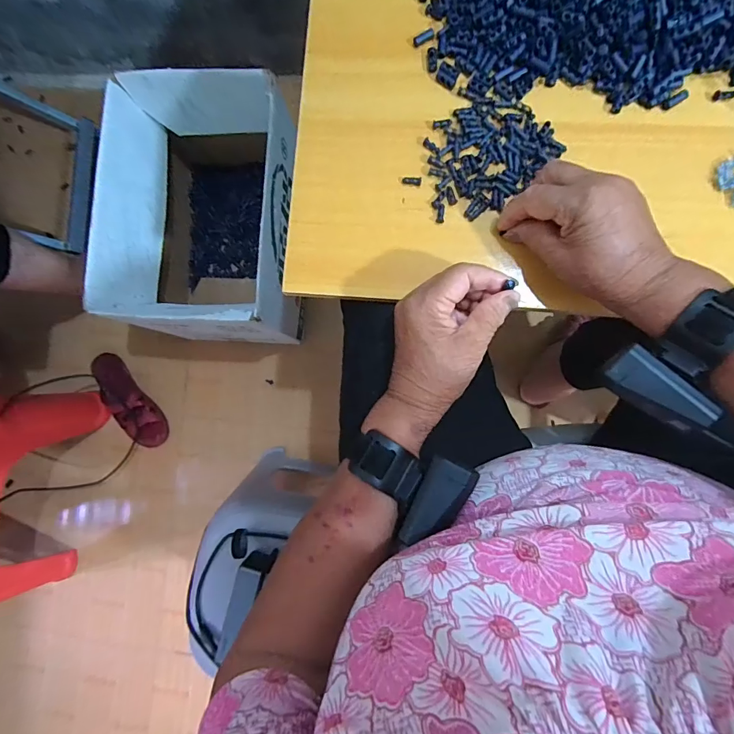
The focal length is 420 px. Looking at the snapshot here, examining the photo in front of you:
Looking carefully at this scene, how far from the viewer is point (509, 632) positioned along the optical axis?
0.600 feet

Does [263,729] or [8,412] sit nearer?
[263,729]

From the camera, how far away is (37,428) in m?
0.761

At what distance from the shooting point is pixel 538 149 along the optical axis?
359 millimetres

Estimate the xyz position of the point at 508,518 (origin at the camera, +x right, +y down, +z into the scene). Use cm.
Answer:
(9.1, 9.7, 26.6)

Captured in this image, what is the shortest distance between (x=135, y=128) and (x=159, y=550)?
32.80 inches

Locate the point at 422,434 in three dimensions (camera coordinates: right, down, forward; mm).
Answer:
(42, 51, 316)

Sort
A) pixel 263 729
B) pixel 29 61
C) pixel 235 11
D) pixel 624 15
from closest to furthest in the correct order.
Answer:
1. pixel 263 729
2. pixel 624 15
3. pixel 235 11
4. pixel 29 61

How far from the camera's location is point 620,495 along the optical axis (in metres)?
0.266

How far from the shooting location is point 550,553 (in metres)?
0.224

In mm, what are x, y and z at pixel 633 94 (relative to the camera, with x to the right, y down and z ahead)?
(224, -229, 349)

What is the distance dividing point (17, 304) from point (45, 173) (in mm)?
335

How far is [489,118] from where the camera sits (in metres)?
0.363

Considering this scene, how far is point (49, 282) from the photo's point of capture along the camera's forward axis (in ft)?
2.512

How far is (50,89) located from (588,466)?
4.524 ft

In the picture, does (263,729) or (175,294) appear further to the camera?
(175,294)

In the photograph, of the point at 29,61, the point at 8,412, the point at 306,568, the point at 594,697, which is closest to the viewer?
the point at 594,697

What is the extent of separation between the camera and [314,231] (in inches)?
14.78

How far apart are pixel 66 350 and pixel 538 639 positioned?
1.167 meters

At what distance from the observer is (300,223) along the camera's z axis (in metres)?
0.377

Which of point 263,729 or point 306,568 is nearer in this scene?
point 263,729

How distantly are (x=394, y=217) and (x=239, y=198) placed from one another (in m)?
0.653

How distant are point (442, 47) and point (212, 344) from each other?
2.342 feet
